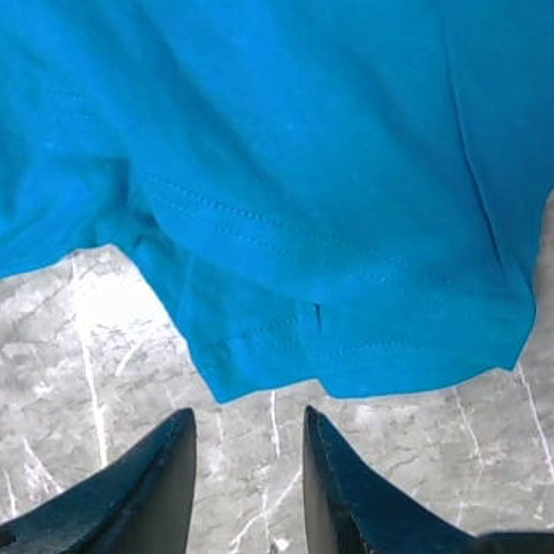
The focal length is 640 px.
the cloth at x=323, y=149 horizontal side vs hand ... right
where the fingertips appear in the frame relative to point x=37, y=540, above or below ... above
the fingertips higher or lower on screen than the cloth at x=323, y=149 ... lower
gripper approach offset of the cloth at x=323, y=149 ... 8.7 cm
